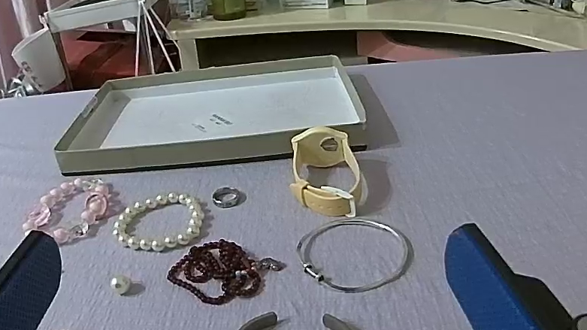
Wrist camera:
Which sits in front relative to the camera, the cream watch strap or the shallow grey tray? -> the cream watch strap
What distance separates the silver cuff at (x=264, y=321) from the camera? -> 9.6 inches
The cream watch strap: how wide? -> 2.3 inches
